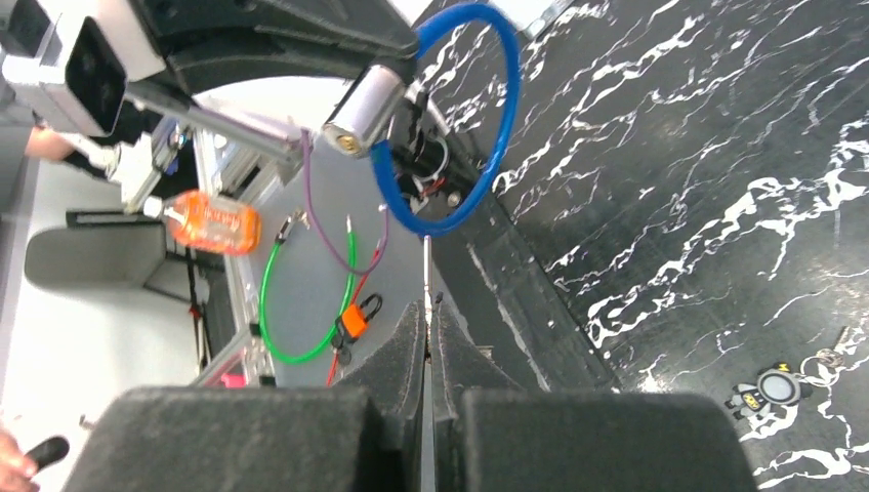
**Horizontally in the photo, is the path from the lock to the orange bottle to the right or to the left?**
left

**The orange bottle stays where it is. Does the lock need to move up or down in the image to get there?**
up

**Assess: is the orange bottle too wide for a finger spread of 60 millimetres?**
yes

